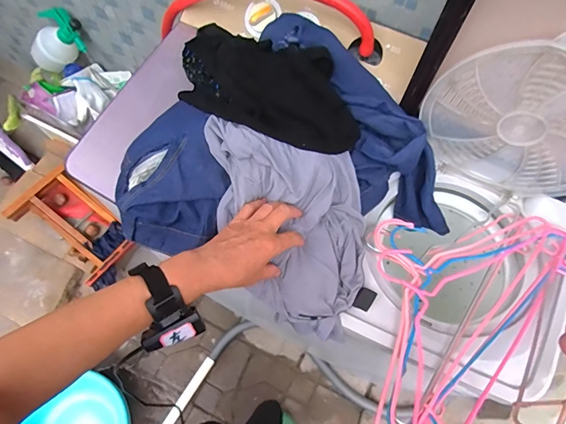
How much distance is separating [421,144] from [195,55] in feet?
1.282

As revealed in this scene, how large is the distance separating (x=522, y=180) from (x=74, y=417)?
1401 millimetres

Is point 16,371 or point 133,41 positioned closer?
point 16,371

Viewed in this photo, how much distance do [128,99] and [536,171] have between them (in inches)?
27.04

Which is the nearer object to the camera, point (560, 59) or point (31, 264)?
point (560, 59)

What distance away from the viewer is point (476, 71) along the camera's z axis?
507 mm

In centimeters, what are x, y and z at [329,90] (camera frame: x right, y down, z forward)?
(7.1, -18.2, 57.0)

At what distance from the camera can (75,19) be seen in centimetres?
105.8

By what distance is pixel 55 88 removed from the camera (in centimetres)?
114.6

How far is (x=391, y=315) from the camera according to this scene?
0.568 metres

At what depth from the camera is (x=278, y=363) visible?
1.278 meters

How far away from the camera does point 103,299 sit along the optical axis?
37.5cm

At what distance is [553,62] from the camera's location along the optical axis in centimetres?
45.5

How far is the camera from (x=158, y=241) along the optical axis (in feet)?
1.793

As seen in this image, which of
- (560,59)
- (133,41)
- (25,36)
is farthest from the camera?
(25,36)

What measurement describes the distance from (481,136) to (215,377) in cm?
108.9

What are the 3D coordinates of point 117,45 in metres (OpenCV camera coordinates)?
(-0.494, -0.499, 1.133)

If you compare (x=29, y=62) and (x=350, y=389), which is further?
(x=29, y=62)

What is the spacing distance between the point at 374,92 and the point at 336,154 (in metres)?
0.144

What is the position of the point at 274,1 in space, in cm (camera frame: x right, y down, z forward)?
(-1.5, -38.3, 68.8)

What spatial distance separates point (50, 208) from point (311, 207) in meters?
1.064

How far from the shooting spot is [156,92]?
2.169ft

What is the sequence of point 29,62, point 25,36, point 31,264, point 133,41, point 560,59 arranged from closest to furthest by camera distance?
point 560,59 < point 133,41 < point 31,264 < point 25,36 < point 29,62
